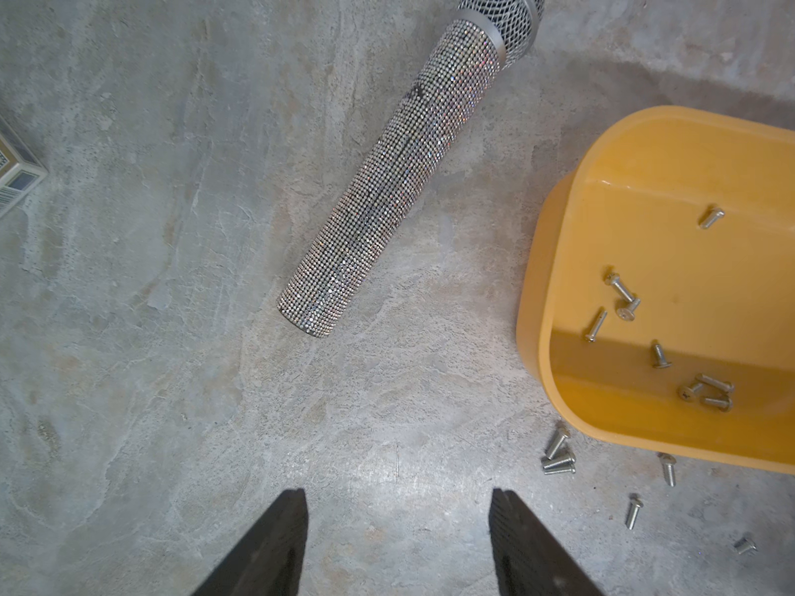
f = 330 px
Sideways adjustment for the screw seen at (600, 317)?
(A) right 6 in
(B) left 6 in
A

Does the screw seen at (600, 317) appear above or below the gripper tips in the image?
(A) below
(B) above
B

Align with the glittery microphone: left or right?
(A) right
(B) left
A

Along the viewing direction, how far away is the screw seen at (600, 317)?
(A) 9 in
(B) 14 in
A

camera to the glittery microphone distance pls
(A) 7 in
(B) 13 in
A

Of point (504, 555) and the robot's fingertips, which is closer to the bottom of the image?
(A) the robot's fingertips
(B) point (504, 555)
B

